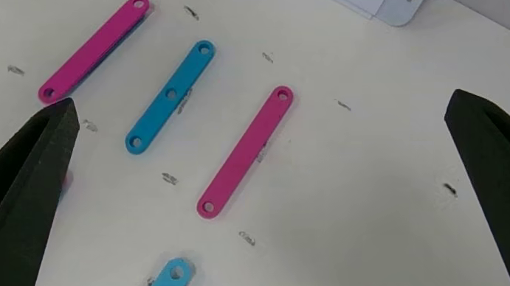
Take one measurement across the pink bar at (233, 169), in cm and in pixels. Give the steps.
Physical size ≈ 13.0 cm
Endpoints: (202, 217), (288, 88)
Size in the image = √((288 − 202)² + (217 − 88)²) = 155 px
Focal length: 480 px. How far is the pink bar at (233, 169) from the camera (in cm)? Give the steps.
Depth = focal length × physical size ÷ size in the image = 480 × 13.0 ÷ 155 = 40.3 cm
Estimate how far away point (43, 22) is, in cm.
43.9
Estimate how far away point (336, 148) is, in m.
0.393
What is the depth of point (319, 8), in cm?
44.1
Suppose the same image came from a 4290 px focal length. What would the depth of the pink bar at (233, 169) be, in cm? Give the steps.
Depth = focal length × physical size ÷ size in the image = 4290 × 13.0 ÷ 155 = 359.8 cm
